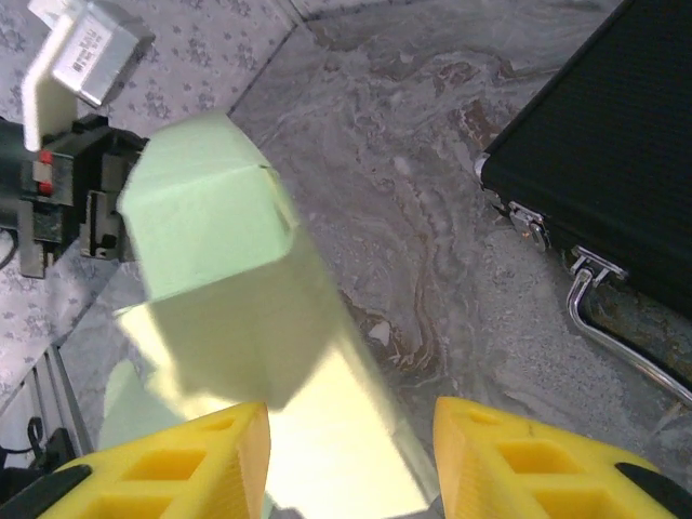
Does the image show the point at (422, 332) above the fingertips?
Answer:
Yes.
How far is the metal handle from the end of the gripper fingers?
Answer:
About 21.4 cm.
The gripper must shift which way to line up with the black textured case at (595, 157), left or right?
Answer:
I'd say right.
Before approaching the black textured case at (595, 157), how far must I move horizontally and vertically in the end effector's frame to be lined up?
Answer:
Move 14.4 cm right and 2.2 cm up.
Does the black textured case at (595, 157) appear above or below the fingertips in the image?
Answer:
In the image, the black textured case at (595, 157) is above the fingertips.
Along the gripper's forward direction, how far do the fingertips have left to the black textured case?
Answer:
Roughly 17.6 cm.
